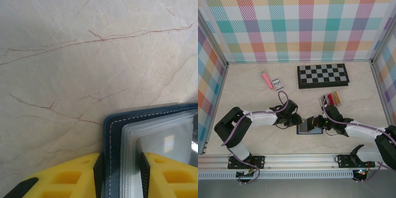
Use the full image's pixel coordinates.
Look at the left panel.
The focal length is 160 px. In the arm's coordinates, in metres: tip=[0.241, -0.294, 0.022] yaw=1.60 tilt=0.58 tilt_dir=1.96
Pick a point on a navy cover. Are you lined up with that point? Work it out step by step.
Navy cover: pixel (112, 136)
Going straight down, the gripper lands at: (122, 160)
Offset right in the picture ~ -0.006 m
Offset up in the picture ~ 0.016 m
Picture right, in the arm's axes = (cos(yaw), sin(yaw)) = (cos(1.60), sin(1.60)) = (-0.029, 1.000)
Picture up, in the arm's axes = (-sin(yaw), cos(yaw)) = (-1.000, -0.029)
Move = offset right * picture right + offset up * picture up = -0.006 * (-0.029, 1.000) + 0.016 * (-1.000, -0.029) = (-0.016, -0.006) m
Target = tip + move = (0.241, -0.294) + (-0.016, -0.006) = (0.225, -0.300) m
Length of the move = sqrt((-0.016)**2 + (-0.006)**2) = 0.017 m
Lined up (within 0.02 m)? 0.017 < 0.02, so yes
